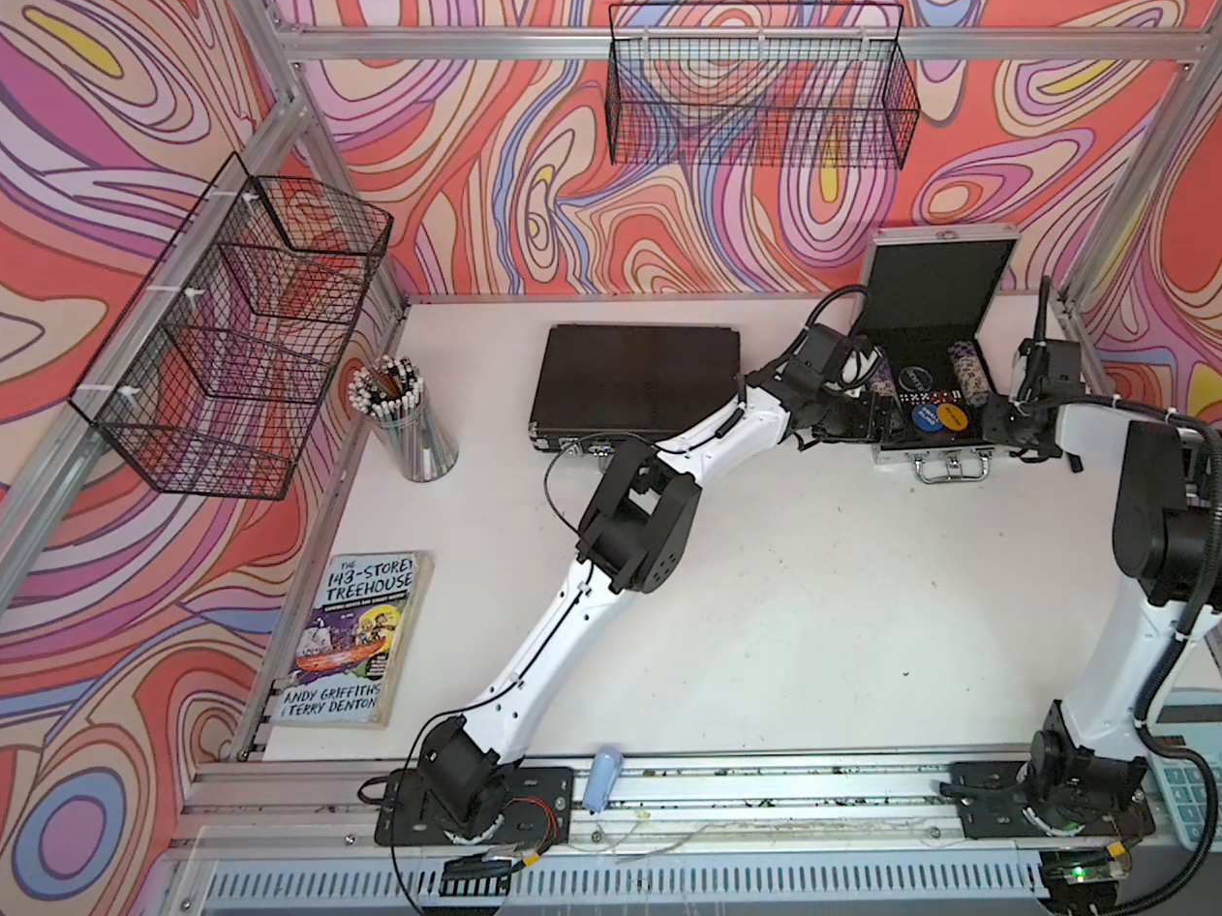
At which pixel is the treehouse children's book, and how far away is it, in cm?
(358, 636), 83.4 cm
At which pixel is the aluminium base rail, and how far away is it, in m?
(872, 820), 0.742 m
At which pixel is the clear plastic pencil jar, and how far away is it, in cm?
(386, 387), 91.1 cm
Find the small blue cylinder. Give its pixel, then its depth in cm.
(607, 764), 74.1 cm
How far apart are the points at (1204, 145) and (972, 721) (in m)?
0.809
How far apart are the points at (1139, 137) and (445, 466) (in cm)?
110.3
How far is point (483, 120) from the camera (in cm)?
100.6
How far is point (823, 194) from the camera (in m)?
1.121
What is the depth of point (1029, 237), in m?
1.161
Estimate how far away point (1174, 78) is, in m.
0.962
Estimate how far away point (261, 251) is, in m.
0.762
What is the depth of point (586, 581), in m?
0.675
